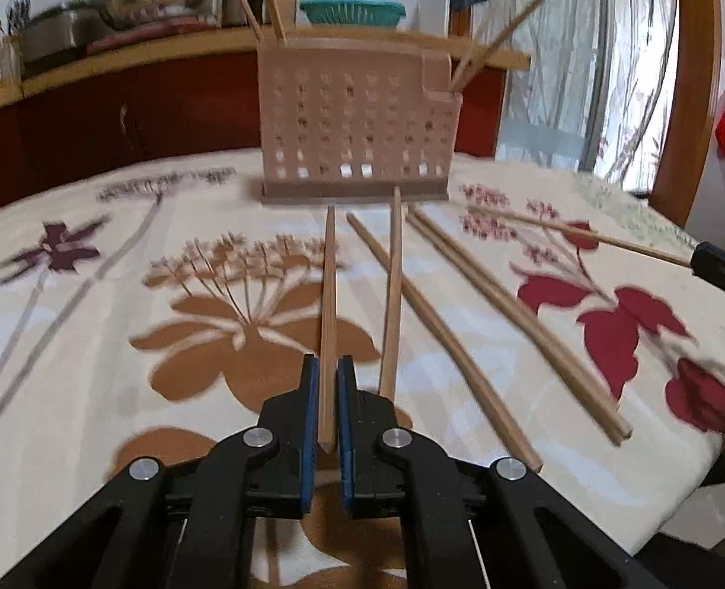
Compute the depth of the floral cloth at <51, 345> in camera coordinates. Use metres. 0.156
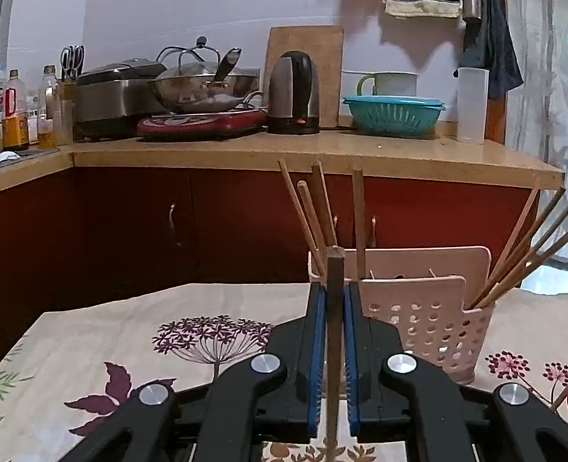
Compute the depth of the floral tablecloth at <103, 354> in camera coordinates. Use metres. 0.401
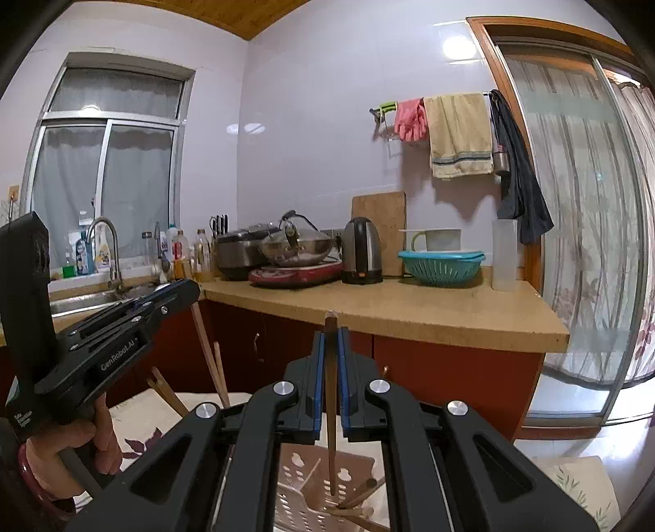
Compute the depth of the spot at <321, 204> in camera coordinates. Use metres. 1.246
